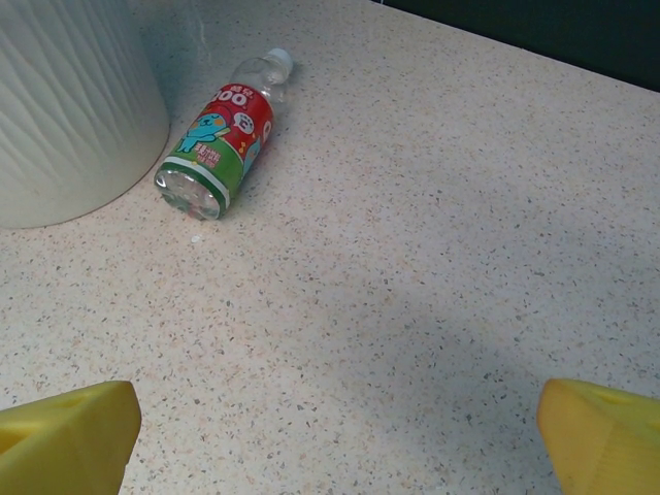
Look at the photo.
Q1. Tell me the distance from the camera to the point at 138,325. Report lengths in centimeters.
A1. Approx. 30.5 cm.

Q2. Can you tell how far the loose bottle at 222,140 is from the camera in centimeters?
A2. Approx. 32.9 cm.

Q3. Given the point at 557,50 and the point at 243,104, return the one farther from the camera.
A3. The point at 557,50.

